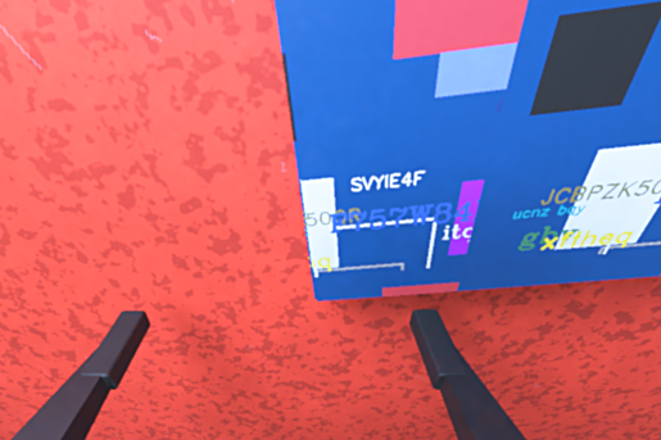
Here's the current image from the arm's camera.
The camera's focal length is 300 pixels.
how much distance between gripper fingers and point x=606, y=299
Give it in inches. 5.7
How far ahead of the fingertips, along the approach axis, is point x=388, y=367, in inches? 0.8
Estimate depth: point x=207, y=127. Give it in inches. 3.6
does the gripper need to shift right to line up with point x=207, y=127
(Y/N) N
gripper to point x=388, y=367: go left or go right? right
